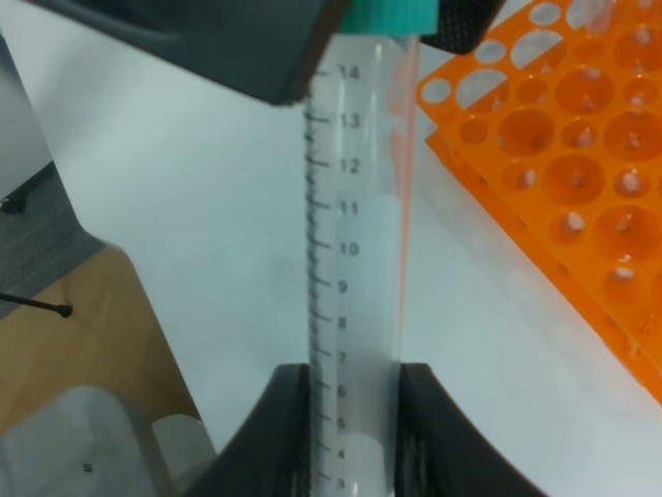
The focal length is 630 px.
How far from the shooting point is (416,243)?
38.3cm

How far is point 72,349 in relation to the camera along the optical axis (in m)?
1.30

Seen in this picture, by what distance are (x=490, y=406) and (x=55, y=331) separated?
3.982ft

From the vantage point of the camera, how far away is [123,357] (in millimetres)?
1257

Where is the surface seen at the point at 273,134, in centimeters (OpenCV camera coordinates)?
(-4.2, -8.2, 44.8)

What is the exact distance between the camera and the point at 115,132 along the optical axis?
0.50 meters

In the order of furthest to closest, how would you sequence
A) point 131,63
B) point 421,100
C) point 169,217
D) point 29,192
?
point 29,192, point 131,63, point 169,217, point 421,100

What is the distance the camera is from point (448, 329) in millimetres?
357

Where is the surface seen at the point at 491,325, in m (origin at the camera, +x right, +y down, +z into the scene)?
(0.088, 0.042, 0.350)

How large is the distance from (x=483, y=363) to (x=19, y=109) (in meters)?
1.36

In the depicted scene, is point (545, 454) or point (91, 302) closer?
point (545, 454)

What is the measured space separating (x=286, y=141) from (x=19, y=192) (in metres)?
1.48

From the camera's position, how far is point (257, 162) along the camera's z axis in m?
0.44

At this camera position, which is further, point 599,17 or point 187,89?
point 187,89

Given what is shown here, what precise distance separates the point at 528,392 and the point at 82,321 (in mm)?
1180

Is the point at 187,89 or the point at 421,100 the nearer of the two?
the point at 421,100

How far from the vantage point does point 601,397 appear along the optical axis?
0.32 metres

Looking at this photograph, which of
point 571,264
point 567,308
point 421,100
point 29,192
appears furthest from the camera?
point 29,192

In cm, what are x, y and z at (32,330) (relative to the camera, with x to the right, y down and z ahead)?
(-64.5, 17.5, 136.6)

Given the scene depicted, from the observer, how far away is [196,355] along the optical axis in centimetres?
39.9

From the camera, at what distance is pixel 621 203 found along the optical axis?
1.006 ft

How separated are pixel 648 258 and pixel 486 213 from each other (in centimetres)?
10.3

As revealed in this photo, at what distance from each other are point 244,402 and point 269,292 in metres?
0.07
